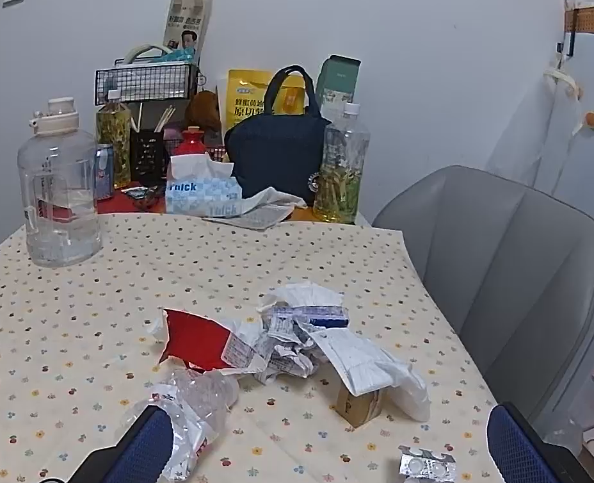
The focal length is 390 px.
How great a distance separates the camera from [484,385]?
35.1 centimetres

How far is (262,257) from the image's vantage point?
0.567 meters

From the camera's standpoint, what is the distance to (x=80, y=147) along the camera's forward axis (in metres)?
0.464

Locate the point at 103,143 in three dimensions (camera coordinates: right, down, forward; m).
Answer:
(-0.445, -0.236, 0.814)

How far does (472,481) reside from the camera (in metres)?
0.236

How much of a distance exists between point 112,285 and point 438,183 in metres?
0.637

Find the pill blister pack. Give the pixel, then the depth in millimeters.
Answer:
(425, 474), 216 millimeters

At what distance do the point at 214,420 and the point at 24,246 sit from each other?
1.631ft

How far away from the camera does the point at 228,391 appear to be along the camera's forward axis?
284mm

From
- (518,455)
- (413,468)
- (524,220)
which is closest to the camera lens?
(518,455)

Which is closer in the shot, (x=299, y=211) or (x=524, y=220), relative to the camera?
(x=524, y=220)

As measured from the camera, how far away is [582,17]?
905mm

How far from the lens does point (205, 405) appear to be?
0.807 feet

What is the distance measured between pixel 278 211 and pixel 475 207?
1.279 ft

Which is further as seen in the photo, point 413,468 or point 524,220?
point 524,220

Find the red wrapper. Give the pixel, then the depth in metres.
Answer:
(201, 336), 0.317 metres

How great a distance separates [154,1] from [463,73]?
0.936 metres

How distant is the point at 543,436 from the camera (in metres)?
0.869

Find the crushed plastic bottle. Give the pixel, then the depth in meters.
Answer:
[194, 407], 0.242 meters

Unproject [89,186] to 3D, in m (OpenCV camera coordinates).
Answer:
(-0.291, -0.086, 0.499)
